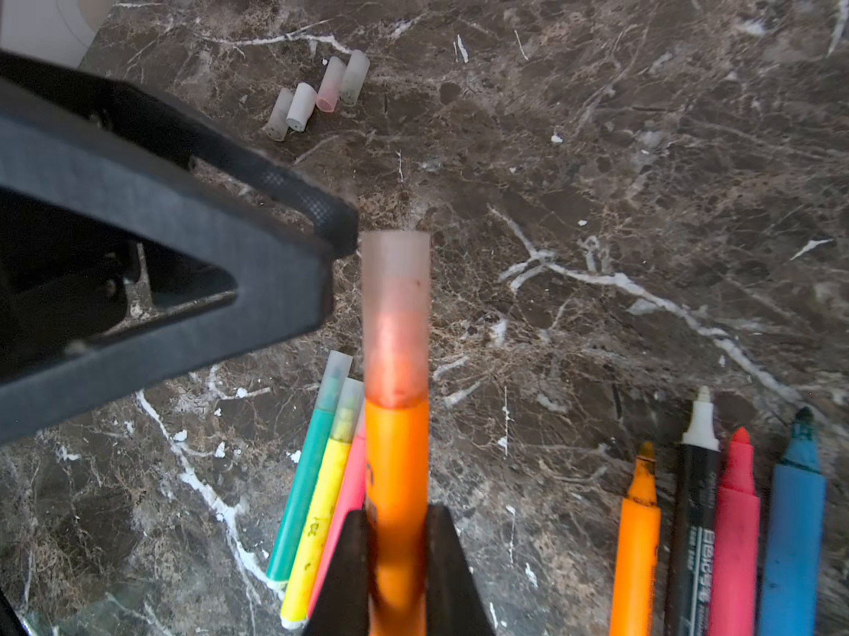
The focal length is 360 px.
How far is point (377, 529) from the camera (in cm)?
8.1
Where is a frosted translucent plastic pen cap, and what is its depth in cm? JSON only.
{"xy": [357, 66], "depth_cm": 28.3}
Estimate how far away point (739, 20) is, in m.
0.21
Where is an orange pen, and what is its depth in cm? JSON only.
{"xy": [394, 253], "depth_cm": 7.3}
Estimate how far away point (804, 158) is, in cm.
18.6
